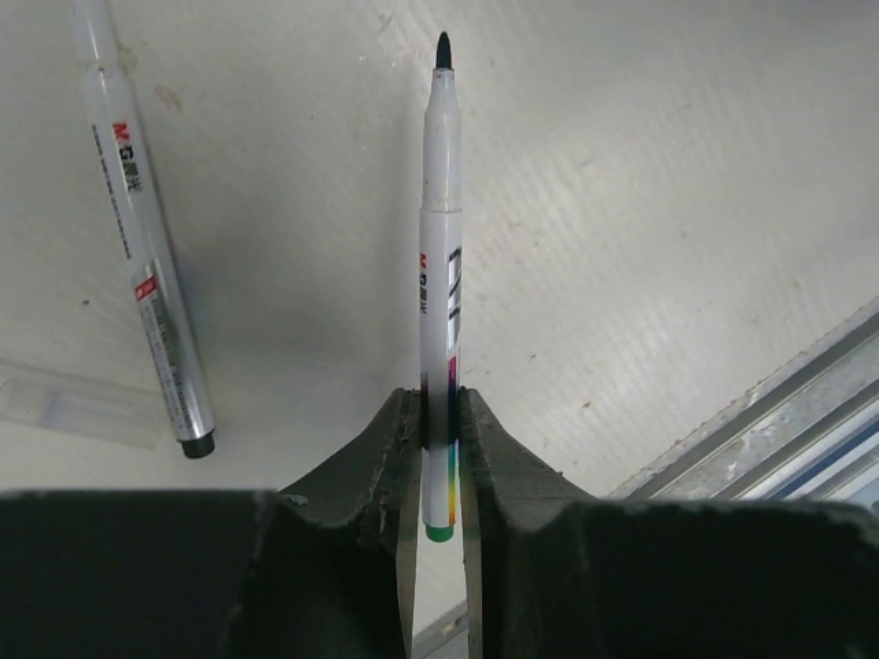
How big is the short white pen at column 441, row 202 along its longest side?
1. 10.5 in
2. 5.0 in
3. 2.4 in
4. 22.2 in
2

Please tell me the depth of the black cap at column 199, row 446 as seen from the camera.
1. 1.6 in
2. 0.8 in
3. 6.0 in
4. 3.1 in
3

